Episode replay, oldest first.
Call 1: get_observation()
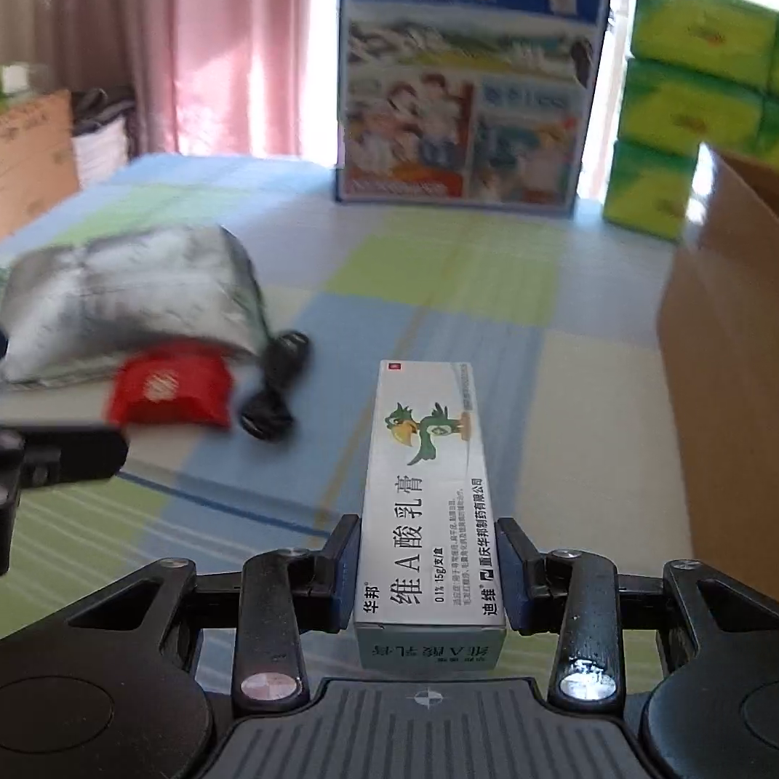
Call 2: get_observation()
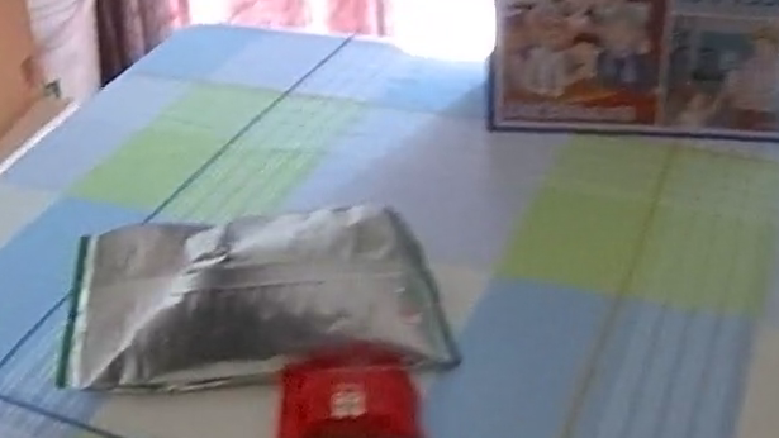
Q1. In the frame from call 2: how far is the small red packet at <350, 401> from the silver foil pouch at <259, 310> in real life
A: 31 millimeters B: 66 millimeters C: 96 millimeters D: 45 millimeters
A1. B

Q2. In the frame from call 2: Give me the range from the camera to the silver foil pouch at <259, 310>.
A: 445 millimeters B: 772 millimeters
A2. A

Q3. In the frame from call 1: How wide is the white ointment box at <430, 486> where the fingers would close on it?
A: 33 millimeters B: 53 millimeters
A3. A

